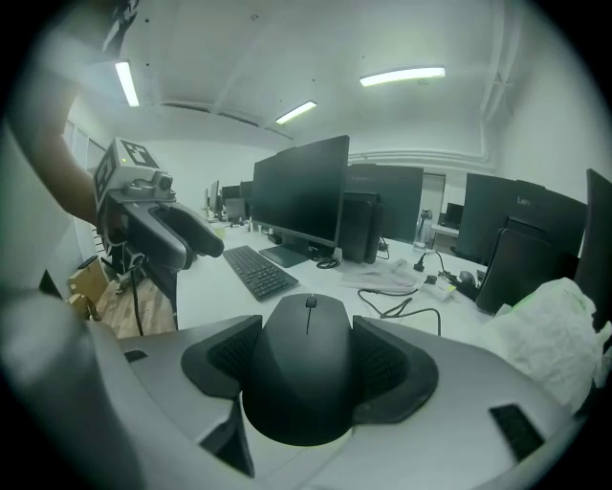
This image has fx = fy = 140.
distance from point 341,191 to the computer mouse at 309,368	39 cm
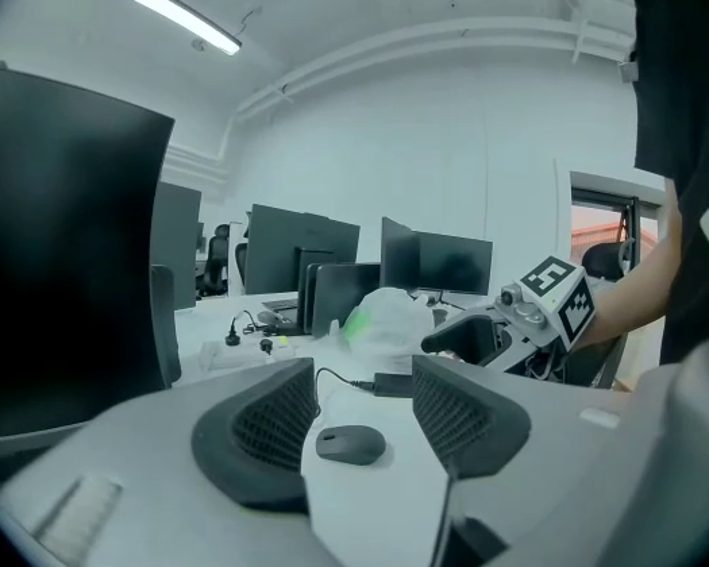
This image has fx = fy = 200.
distance from the mouse at 350,446 to point 426,319	36 cm
